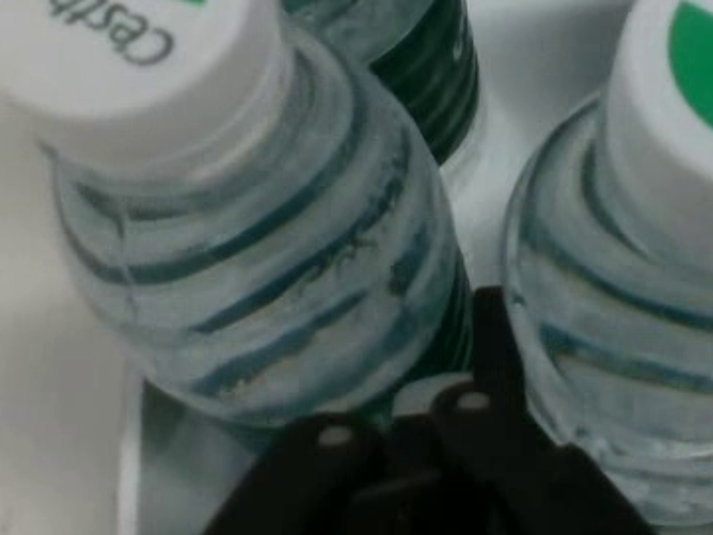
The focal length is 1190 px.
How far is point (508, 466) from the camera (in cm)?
12.2
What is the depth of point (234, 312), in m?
0.16
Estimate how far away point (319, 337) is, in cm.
17.7
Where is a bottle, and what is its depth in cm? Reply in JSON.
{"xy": [250, 203], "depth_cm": 15.1}
